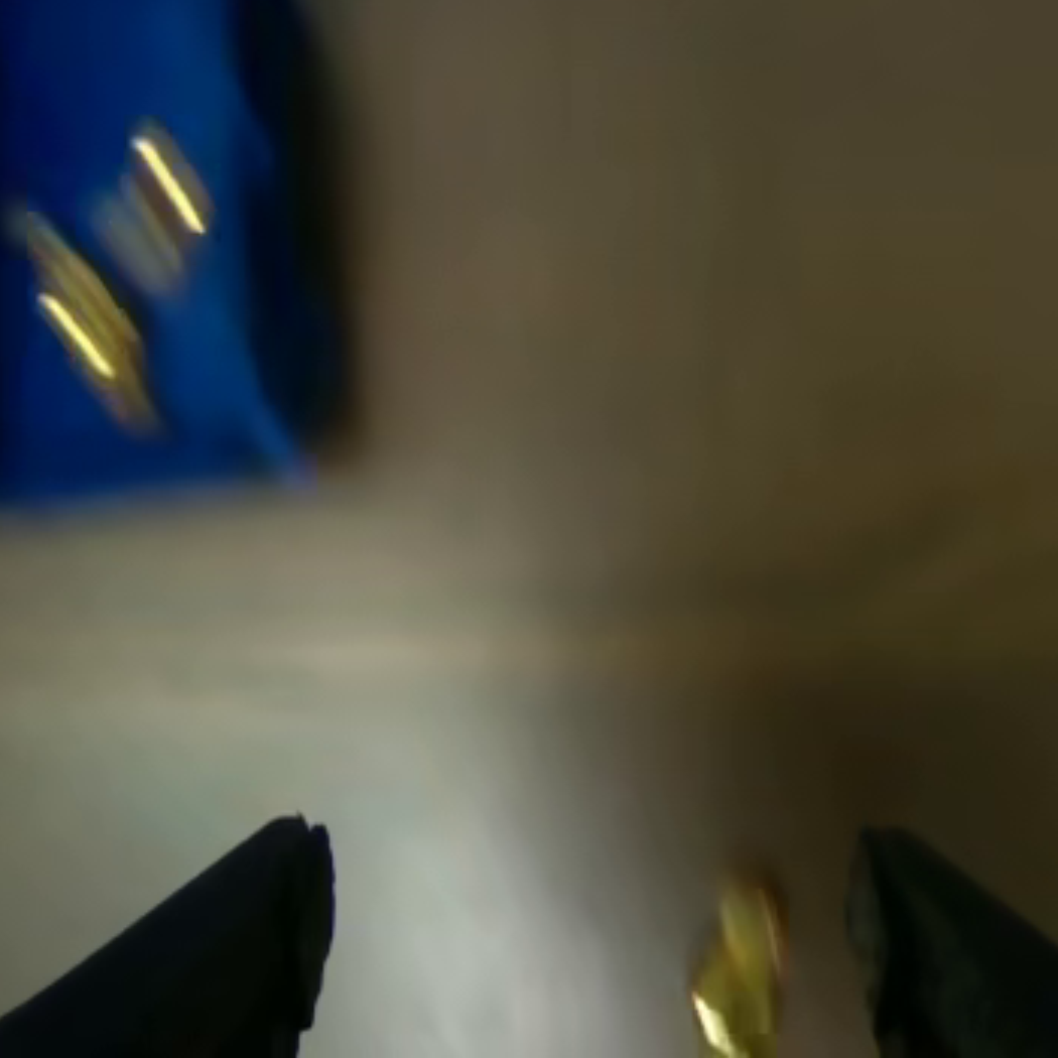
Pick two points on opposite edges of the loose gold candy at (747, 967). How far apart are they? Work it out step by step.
True span ≈ 2.2 cm
Edges: (693, 967), (781, 967)
Apparent span = 781 − 693 = 88 px
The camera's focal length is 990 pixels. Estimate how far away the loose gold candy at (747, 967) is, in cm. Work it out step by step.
Depth = focal length × true span ÷ apparent span = 990 × 2.2 ÷ 88 = 24.8 cm
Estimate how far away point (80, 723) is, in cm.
25.2
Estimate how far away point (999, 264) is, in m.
0.273
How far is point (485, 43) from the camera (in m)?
0.278
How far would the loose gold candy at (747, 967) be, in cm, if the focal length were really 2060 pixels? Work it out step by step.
Depth = focal length × true span ÷ apparent span = 2060 × 2.2 ÷ 88 = 51.5 cm
